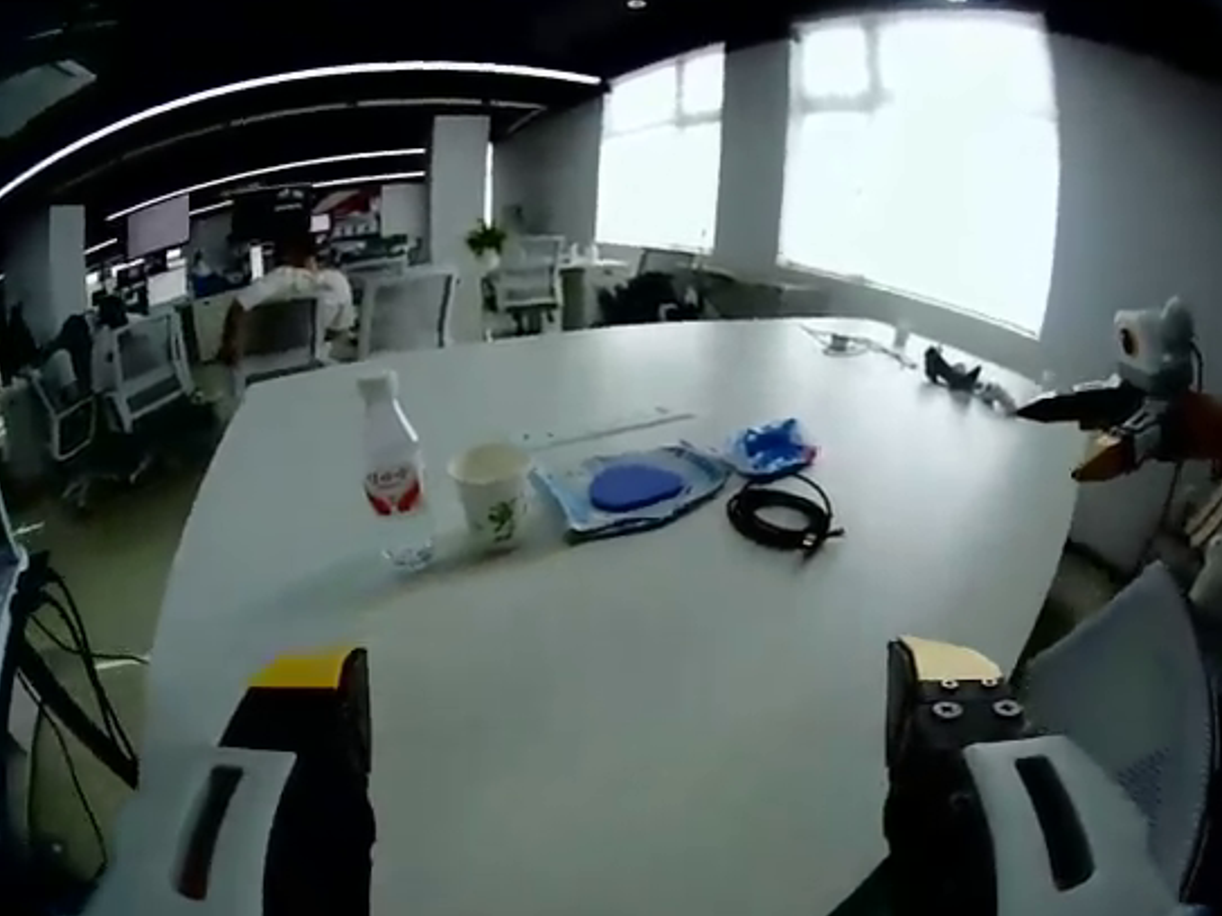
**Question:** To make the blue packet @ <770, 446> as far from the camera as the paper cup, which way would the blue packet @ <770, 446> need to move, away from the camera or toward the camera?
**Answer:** Toward the camera

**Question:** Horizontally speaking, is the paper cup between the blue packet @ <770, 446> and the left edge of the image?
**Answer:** Yes

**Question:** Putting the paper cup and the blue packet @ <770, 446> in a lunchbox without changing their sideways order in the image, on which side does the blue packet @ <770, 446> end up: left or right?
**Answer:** Right

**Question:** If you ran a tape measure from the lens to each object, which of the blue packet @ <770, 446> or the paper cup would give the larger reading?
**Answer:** The blue packet

